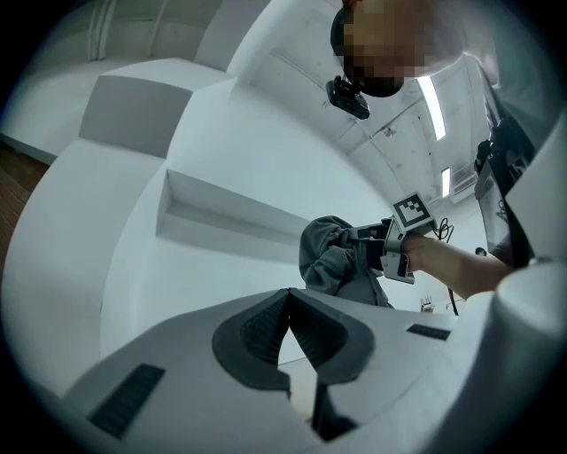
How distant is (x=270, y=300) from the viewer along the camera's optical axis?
8.8cm

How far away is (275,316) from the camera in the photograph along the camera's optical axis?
85 millimetres

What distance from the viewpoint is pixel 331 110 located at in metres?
1.290

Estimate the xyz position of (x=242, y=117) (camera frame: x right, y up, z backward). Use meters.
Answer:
(-0.237, 0.604, -0.607)

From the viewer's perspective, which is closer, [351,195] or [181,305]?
[181,305]

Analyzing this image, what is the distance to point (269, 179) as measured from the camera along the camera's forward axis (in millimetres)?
502

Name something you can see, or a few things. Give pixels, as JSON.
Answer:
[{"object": "garment", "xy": [332, 257]}]

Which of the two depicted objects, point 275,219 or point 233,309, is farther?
point 275,219

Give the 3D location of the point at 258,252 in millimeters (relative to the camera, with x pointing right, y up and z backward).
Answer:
(-106, -105, -519)

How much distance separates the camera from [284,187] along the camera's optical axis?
0.532 metres

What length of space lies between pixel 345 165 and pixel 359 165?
0.864 meters

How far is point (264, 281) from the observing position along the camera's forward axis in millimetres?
482

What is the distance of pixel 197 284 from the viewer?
13.82 inches

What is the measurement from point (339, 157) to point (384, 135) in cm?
89.3

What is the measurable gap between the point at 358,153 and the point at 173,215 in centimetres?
232.2

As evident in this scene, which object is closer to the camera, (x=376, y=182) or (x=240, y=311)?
(x=240, y=311)

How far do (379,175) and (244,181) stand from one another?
2666 mm

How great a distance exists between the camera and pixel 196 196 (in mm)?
392
